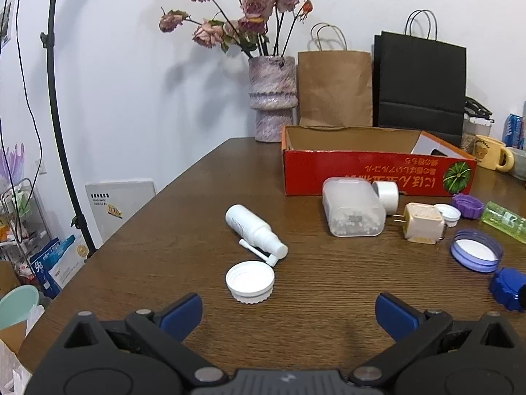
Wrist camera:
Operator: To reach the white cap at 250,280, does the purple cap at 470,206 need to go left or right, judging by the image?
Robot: left
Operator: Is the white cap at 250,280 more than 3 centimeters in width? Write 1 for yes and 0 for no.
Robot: 1
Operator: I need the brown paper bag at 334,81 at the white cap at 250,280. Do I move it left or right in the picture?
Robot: left
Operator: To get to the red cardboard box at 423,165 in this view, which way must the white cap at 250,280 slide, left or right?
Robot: right
